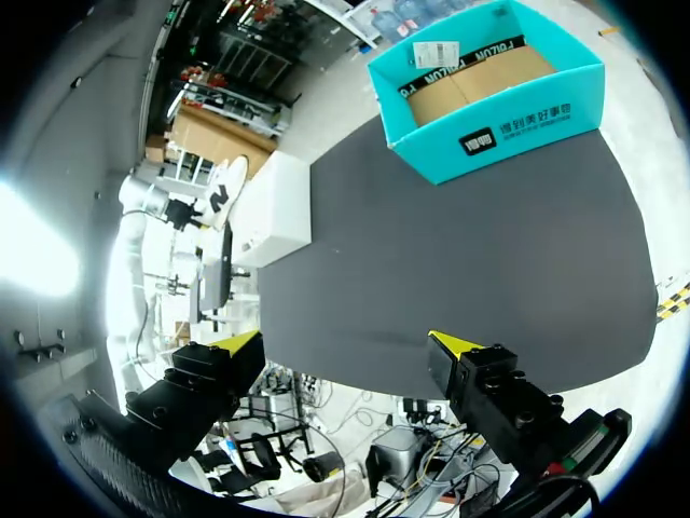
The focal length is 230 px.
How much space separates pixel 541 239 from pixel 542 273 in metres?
0.054

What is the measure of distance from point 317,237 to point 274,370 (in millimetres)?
1936

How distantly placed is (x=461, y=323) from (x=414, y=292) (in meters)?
0.112

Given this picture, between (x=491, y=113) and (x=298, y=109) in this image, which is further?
(x=298, y=109)

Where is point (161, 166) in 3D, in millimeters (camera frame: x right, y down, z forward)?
(-4331, -2047, 3717)

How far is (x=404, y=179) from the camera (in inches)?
18.64

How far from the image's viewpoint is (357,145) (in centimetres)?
60.8

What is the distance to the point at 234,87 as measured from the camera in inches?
103.68

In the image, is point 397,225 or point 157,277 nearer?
point 397,225

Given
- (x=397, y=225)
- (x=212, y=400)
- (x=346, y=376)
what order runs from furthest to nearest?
(x=346, y=376) > (x=397, y=225) > (x=212, y=400)

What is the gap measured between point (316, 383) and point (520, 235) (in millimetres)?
1878

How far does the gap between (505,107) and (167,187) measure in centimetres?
577.7

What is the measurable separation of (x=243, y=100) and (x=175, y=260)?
301.9 centimetres

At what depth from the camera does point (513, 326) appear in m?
0.276

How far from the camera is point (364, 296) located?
510 millimetres

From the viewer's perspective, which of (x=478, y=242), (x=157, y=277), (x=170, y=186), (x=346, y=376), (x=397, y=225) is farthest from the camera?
(x=170, y=186)

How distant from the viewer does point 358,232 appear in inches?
21.83

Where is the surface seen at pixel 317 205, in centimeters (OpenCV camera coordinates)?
(-9.1, -15.2, 69.7)

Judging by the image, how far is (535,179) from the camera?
271 millimetres

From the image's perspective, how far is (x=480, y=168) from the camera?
0.349 metres

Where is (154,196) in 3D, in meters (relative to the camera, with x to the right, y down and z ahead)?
(-0.633, -0.190, 0.537)

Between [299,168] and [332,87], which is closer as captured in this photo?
[299,168]

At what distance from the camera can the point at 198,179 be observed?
4.406 metres
